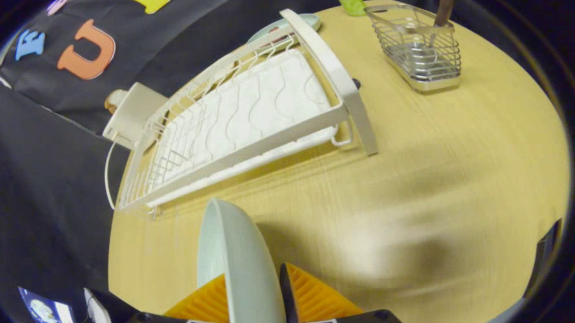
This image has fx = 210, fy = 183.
**Question:** What's the depth to the white dish rack located at (245,121), in cm? Just the number.
**Answer:** 31.6

**Question:** What's the depth to the surface at (410,91), in cm? Just the number.
**Answer:** 20.4

**Question:** What's the depth to the surface at (404,91), in cm? Just the number.
**Answer:** 20.9

**Question:** What's the depth to the wooden table located at (426,193), in cm? Just the number.
**Answer:** 15.2

**Question:** What's the depth to the white box located at (133,113), in cm? Just the number.
**Answer:** 44.0

**Question:** What's the depth to the surface at (98,191), in cm? Just the number.
**Answer:** 68.1

